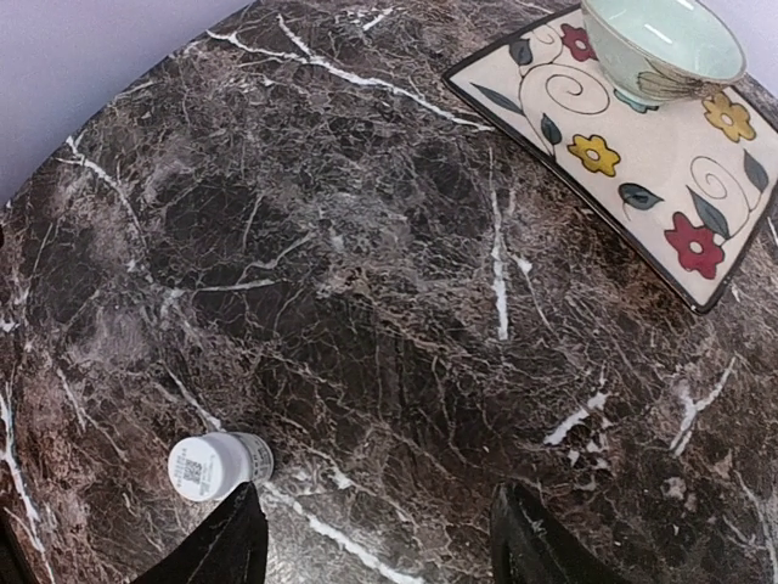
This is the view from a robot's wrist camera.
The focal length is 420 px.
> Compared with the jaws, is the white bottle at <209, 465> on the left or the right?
left
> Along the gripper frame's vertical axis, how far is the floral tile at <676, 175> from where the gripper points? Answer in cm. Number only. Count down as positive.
-6.4
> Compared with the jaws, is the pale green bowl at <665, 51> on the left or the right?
right
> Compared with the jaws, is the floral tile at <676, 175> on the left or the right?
right
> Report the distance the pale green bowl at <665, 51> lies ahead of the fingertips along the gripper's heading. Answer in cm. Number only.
19.8
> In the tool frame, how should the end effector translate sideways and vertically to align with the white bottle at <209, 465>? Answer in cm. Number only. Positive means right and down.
(-6.3, 3.0)
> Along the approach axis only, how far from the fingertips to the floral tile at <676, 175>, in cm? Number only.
15.8
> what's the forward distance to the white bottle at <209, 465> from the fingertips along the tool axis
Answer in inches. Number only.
1.3
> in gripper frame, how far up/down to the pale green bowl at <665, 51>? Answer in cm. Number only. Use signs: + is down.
-14.9
